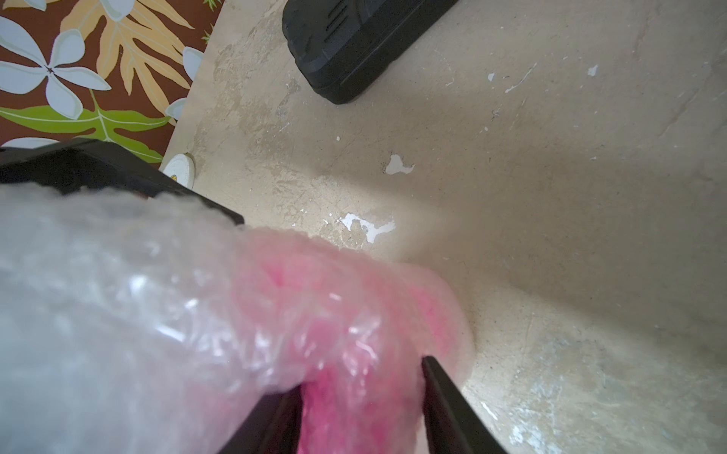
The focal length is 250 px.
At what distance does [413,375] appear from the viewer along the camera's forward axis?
0.253 feet

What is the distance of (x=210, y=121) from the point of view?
1.602ft

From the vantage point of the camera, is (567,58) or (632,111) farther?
(567,58)

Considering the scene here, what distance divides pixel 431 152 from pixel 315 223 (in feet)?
0.49

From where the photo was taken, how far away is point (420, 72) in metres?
0.27

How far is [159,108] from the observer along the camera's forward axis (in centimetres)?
58.4

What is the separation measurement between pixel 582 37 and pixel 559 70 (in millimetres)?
28

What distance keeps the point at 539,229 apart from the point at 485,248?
0.04 m

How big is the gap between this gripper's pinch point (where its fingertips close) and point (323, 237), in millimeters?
204

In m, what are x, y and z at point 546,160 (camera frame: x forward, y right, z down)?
(0.197, 0.143, -0.048)

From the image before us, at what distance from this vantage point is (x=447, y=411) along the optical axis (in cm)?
6.9

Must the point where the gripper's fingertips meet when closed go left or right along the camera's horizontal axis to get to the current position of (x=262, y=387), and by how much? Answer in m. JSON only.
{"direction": "left", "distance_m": 0.026}

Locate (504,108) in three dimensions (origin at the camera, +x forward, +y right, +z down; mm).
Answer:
(221, 124, -96)

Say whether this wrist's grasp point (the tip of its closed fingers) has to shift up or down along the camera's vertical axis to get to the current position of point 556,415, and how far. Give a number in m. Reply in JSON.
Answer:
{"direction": "down", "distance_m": 0.064}

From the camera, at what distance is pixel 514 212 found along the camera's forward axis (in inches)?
7.91

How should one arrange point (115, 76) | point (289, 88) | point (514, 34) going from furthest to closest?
point (115, 76) → point (289, 88) → point (514, 34)

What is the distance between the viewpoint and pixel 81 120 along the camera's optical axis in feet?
1.62

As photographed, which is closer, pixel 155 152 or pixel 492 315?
pixel 492 315

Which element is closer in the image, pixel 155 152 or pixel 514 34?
pixel 514 34

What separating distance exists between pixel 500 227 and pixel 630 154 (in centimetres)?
9.1

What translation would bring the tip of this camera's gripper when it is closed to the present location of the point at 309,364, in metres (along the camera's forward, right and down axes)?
(-0.027, -0.015, -0.016)

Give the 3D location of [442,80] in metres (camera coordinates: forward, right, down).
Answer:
(0.256, 0.081, -0.137)

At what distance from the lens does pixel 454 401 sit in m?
0.07

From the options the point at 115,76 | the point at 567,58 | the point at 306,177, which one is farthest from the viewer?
the point at 115,76

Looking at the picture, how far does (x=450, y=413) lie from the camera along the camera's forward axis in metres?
0.07

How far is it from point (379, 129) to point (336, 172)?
0.218 feet

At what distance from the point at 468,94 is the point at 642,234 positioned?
16.4cm
